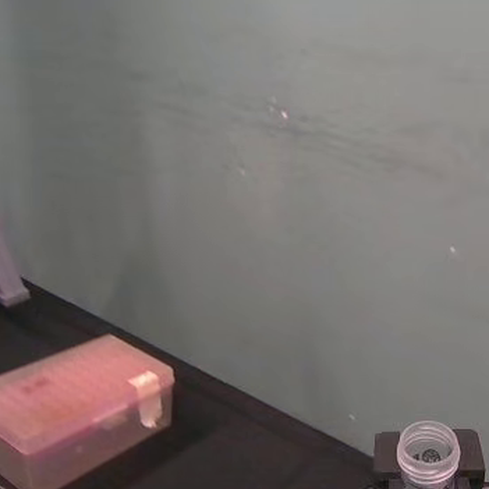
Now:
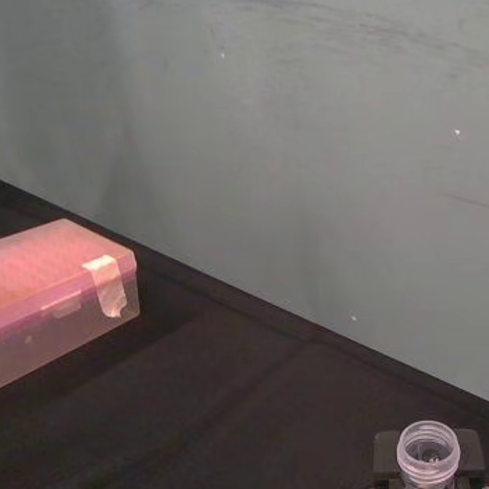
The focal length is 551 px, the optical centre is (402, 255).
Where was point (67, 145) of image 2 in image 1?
[88, 243]
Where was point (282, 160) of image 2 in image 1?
[292, 267]
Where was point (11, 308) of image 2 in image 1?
[69, 421]
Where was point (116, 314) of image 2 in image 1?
[152, 424]
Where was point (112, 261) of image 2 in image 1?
[154, 377]
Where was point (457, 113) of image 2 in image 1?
[455, 233]
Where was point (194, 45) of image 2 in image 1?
[218, 162]
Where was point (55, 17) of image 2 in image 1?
[91, 131]
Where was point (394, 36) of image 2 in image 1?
[400, 166]
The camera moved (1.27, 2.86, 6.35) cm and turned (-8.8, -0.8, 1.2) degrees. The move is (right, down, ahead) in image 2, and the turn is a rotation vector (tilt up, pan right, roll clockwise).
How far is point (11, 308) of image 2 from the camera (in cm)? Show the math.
In image 1: (69, 421)
Lens distortion: small
Corrected for the turn = (69, 421) rotated by (8.8, 0.8, -1.2) degrees = (93, 338)
Parallax in x = 93 - 11 = 82 px
Pixels from centre = 93 - 402 = -309 px
Depth = (focal length * move right - pixels from centre * move ahead) / parallax = (551 * 1.27 - (-309) * 6.35) / 82 = (699.77 - (-1962.15)) / 82 = 2661.92 / 82 = 32.5 cm
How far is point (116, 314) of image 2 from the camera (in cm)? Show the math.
In image 1: (152, 424)
Lens distortion: small
Corrected for the turn = (152, 424) rotated by (8.8, 0.8, -1.2) degrees = (172, 339)
Parallax in x = 172 - 116 = 56 px
Pixels from centre = 172 - 402 = -230 px
Depth = (focal length * move right - pixels from centre * move ahead) / parallax = (551 * 1.27 - (-230) * 6.35) / 56 = (699.77 - (-1460.5)) / 56 = 2160.27 / 56 = 38.6 cm
